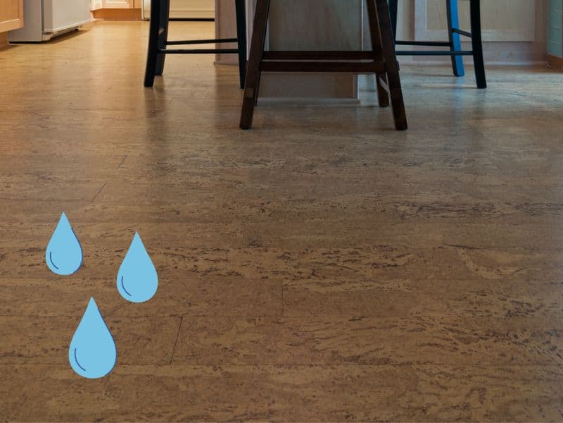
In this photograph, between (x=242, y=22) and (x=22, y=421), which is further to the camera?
(x=242, y=22)

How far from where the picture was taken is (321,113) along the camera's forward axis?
7.47 ft

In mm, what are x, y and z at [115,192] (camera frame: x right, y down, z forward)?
(-307, -34, 1384)

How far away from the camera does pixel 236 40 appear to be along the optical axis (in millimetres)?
2926

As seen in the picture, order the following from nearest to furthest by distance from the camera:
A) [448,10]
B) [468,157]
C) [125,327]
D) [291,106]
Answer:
[125,327], [468,157], [291,106], [448,10]

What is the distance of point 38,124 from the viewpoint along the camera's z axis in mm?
2076

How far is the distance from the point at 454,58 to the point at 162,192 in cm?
217

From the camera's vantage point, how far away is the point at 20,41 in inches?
188

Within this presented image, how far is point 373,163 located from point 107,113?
38.1 inches

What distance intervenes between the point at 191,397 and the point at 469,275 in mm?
455

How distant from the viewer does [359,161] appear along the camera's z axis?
1647 millimetres

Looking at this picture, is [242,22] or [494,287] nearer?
[494,287]

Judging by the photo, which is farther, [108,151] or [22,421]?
[108,151]

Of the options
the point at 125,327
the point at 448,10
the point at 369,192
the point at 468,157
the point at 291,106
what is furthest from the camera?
the point at 448,10

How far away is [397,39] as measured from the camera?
12.6 ft

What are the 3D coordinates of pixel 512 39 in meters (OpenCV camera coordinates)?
(1.18, -0.88, 3.82)

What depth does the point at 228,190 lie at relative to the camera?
1.41 meters

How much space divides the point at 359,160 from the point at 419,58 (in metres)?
2.33

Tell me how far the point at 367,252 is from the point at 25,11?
4.30 meters

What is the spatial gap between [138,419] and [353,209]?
0.71m

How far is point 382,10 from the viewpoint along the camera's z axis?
2039mm

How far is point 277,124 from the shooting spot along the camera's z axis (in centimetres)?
211

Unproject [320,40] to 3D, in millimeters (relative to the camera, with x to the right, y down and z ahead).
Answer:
(128, -558, 2453)
